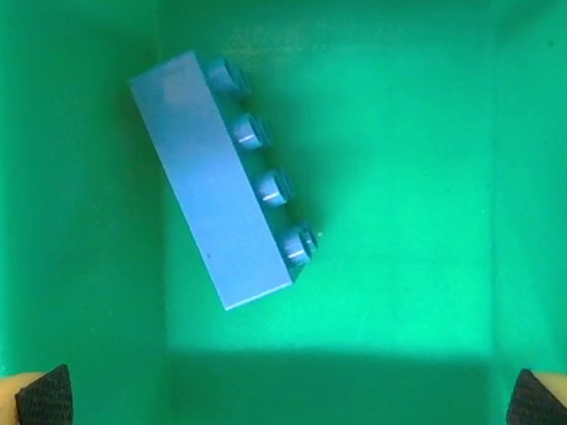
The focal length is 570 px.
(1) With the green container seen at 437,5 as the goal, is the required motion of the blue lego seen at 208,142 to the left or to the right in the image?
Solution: right
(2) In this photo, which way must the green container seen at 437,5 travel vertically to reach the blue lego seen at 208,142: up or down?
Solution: down
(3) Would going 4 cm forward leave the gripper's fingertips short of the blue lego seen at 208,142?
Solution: Yes.
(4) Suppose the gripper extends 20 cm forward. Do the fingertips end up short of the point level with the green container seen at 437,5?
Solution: No.
